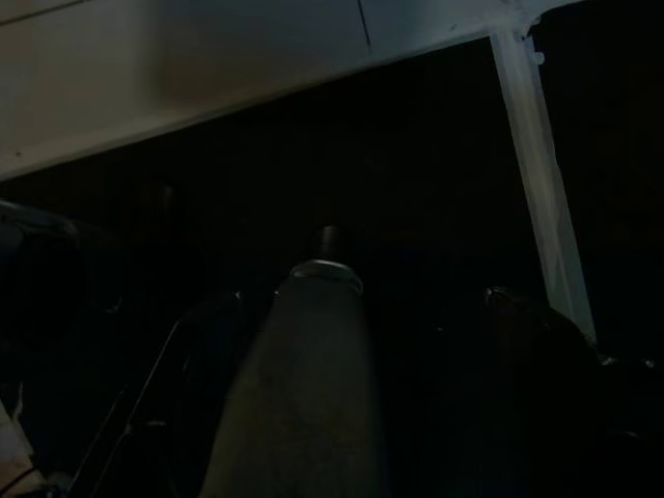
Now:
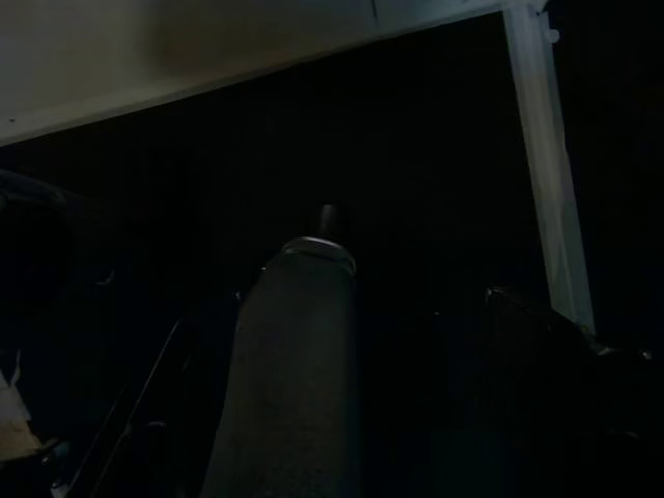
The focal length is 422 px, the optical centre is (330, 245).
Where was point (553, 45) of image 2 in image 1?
[539, 66]
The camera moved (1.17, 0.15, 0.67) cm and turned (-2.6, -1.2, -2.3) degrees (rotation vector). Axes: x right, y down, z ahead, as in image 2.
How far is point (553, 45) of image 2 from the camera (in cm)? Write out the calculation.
Same point in image 1: (539, 66)
Lens distortion: small
Without the rotation = (539, 66) rotated by (2.6, 1.2, 2.3) degrees = (562, 50)
Shift in x = 562 - 553 = 9 px, too small to triangulate
Depth: about 36.5 cm
